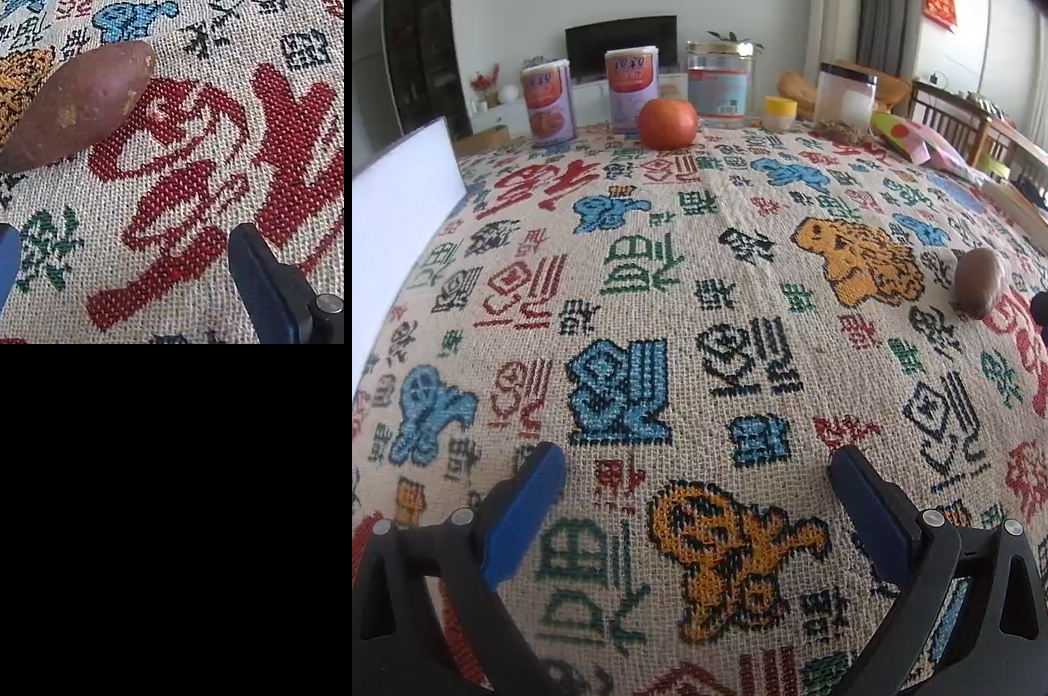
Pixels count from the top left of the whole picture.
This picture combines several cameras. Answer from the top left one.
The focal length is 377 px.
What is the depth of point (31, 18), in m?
0.29
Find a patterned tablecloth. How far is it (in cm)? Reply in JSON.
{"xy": [300, 109], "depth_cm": 15.1}
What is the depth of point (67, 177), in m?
0.18
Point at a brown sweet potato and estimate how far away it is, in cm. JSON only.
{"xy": [77, 109], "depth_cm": 16.1}
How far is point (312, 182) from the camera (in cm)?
13.1
